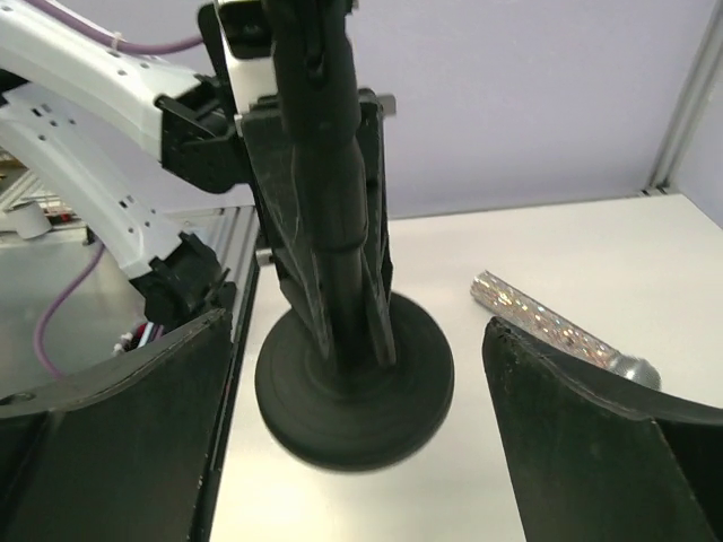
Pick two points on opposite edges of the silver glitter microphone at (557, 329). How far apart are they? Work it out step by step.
True size ≈ 22.9 cm
Edge pixels: (472, 282), (659, 387)
Size in pixels = √((659 − 472)² + (387 − 282)²) = 214 px
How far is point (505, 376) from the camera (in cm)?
12.5
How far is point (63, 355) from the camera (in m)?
0.580
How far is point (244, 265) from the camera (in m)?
0.685
